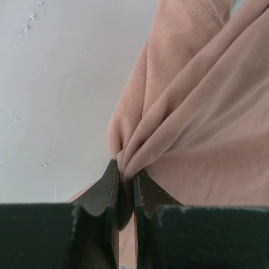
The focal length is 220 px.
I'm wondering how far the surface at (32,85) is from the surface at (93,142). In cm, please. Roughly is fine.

Around 14cm, point to point.

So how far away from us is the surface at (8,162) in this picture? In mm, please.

About 279mm.

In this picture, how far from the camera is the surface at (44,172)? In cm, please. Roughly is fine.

Maybe 33cm.

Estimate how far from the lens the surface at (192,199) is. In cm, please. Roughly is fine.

About 19cm from the camera.

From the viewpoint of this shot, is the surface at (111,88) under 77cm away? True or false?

True

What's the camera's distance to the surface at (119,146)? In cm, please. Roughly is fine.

I'd estimate 13cm.

